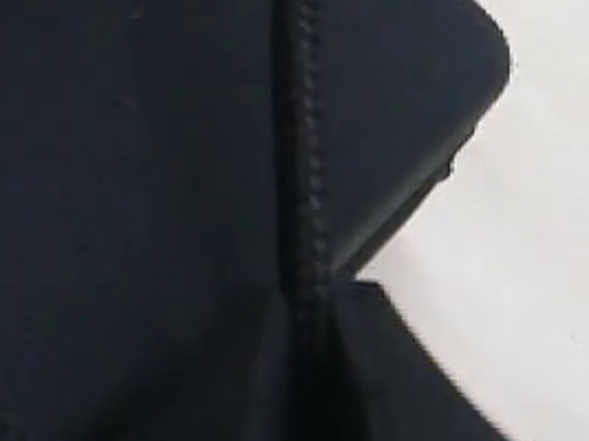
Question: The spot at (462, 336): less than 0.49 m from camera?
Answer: Yep

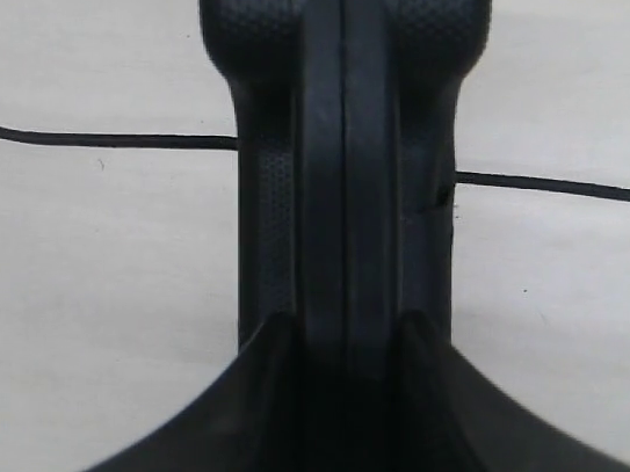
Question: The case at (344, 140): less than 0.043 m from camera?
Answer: Nope

